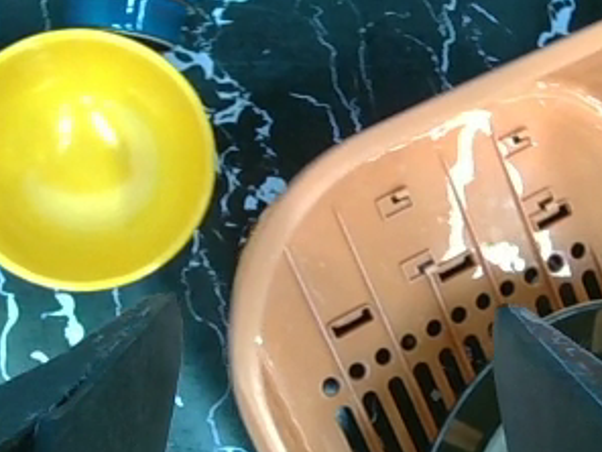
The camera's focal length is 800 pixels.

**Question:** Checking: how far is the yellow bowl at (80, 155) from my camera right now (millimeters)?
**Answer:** 374 millimeters.

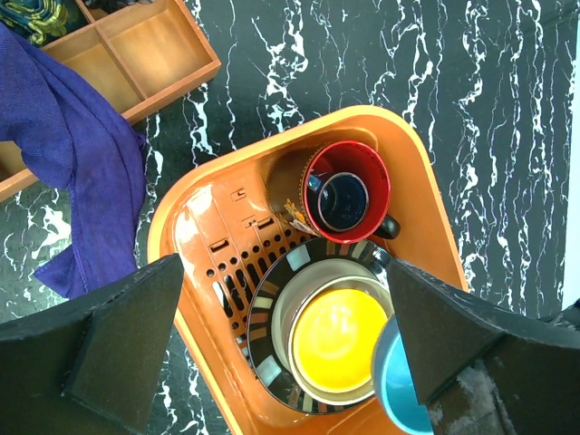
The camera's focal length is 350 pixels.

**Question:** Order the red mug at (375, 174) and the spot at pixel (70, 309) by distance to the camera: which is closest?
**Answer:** The spot at pixel (70, 309).

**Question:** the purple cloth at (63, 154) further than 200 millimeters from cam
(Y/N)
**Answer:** Y.

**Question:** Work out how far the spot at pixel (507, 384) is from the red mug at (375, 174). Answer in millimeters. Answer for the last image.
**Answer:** 327 millimeters.

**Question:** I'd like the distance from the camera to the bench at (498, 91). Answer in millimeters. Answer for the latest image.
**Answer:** 605 millimeters.

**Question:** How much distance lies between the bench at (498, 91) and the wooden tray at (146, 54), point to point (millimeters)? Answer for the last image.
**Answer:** 564 millimeters.

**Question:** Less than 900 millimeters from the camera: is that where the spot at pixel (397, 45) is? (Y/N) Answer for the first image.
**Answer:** Y.

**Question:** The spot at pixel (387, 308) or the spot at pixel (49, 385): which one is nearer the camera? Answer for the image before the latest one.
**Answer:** The spot at pixel (49, 385).

